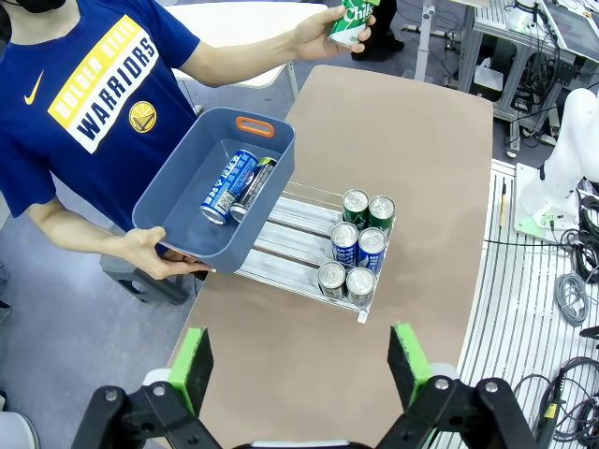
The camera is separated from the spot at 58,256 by 194.3 centimeters.
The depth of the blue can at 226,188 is 55.2 centimeters.
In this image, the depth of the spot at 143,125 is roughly 59.4 centimeters.
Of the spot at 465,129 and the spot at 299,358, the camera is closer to the spot at 299,358.
